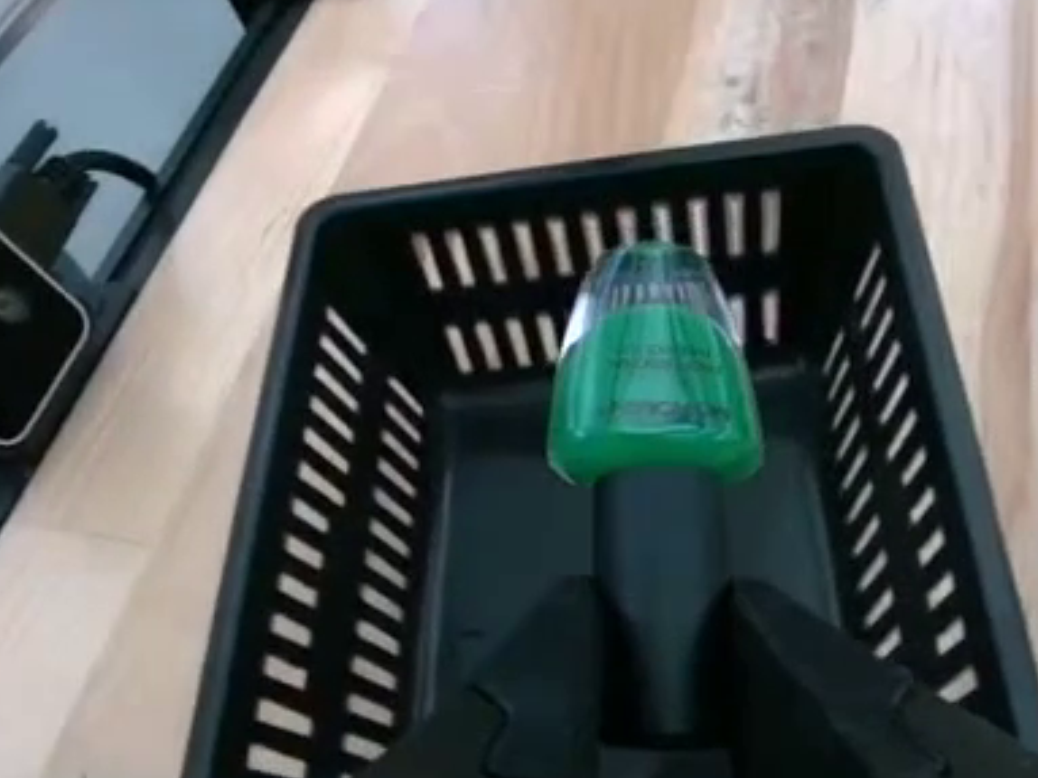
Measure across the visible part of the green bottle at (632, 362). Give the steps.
Actual span ≈ 2.2 cm
Endpoints: (559, 365), (740, 358)
Span in pixels = √((740 - 559)² + (365 - 358)²) = 181 px
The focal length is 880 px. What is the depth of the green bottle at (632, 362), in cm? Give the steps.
Depth = focal length · actual span / span in pixels = 880 · 2.2 / 181 = 10.7 cm
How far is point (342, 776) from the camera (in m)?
0.149
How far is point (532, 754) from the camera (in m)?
0.063
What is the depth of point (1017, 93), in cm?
22.8
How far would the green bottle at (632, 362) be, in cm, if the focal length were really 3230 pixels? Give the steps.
Depth = focal length · actual span / span in pixels = 3230 · 2.2 / 181 = 39.3 cm
